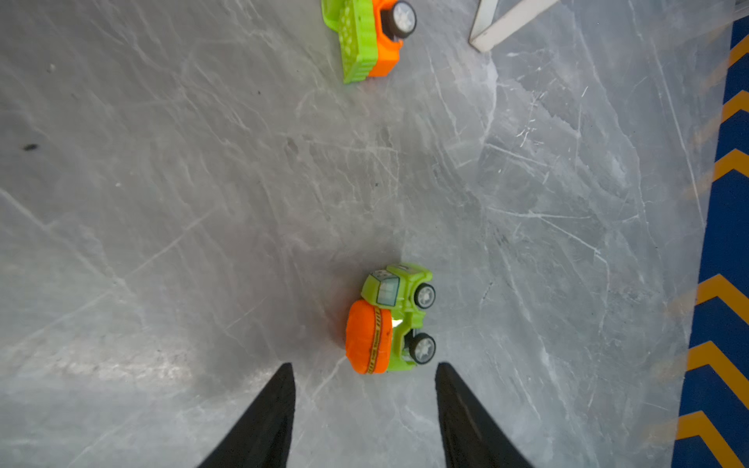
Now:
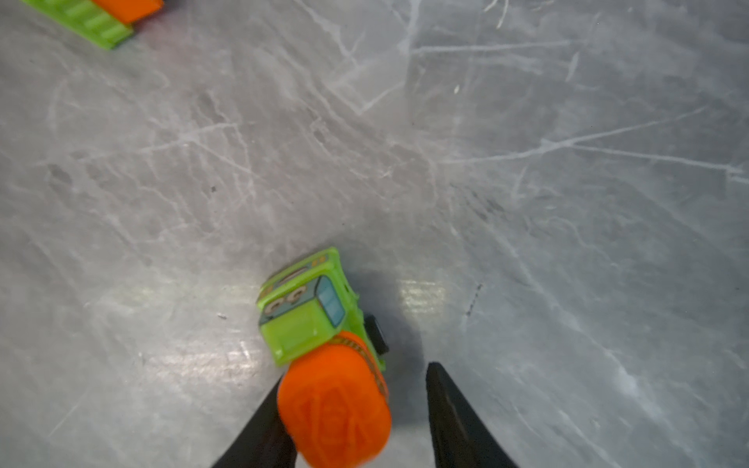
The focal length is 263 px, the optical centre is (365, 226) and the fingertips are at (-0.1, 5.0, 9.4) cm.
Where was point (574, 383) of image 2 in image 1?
[523, 352]
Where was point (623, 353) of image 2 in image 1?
[545, 339]
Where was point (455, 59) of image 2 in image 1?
[501, 155]
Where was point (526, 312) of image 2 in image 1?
[509, 304]
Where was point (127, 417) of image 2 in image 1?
[284, 324]
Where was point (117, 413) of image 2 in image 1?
[278, 320]
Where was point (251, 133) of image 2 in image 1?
[403, 159]
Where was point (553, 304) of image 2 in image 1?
[521, 302]
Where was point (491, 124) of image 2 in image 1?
[510, 194]
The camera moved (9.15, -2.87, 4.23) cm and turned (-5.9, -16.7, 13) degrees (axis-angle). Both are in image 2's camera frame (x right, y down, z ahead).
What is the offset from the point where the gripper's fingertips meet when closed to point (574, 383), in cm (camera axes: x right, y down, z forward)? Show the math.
Match in image 1: (523, 352)
Lens distortion: small
Without the rotation = (523, 352) rotated by (5.9, 16.7, -13) degrees = (673, 293)
Shift in x = 673 - 574 = 99 px
Pixels from centre = 673 - 365 = 308 px
Depth = (focal length × move right - pixels from centre × move ahead) / shift = (263 × 9.15 - 308 × 4.23) / 99 = (2406.45 - 1302.84) / 99 = 1103.61 / 99 = 11.1 cm
Right of the camera ≈ 8.8 cm
Down from the camera ≈ 6.2 cm
Offset = (right, down, depth) - fingertips = (8.8, 6.2, 11.1) - (-0.1, 5.0, 9.4) = (8.9, 1.2, 1.7) cm
Between the fingers? no
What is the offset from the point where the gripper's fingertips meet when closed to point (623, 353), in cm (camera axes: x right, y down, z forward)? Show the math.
Match in image 1: (545, 339)
Lens distortion: small
Without the rotation = (545, 339) rotated by (5.9, 16.7, -13) degrees = (707, 274)
Shift in x = 707 - 623 = 84 px
Pixels from centre = 707 - 365 = 342 px
Depth = (focal length × move right - pixels from centre × move ahead) / shift = (263 × 9.15 - 342 × 4.23) / 84 = (2406.45 - 1446.66) / 84 = 959.79 / 84 = 11.4 cm
Right of the camera ≈ 11.2 cm
Down from the camera ≈ 5.2 cm
Offset = (right, down, depth) - fingertips = (11.2, 5.2, 11.4) - (-0.1, 5.0, 9.4) = (11.3, 0.2, 2.0) cm
Between the fingers? no
